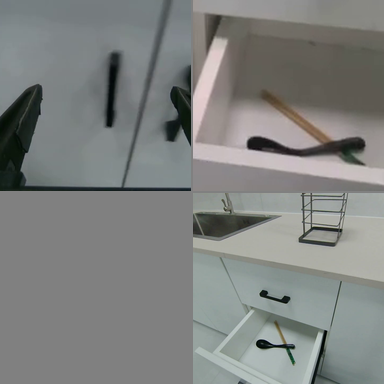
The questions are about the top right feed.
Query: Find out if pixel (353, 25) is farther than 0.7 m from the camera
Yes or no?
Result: no
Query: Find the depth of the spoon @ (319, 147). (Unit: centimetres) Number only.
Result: 54.1
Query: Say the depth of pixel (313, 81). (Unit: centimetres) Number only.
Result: 64.9
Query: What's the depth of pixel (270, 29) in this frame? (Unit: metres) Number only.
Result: 0.708
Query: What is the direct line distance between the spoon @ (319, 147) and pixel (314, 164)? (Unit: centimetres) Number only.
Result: 22.5
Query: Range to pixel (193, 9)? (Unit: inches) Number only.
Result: 17.9
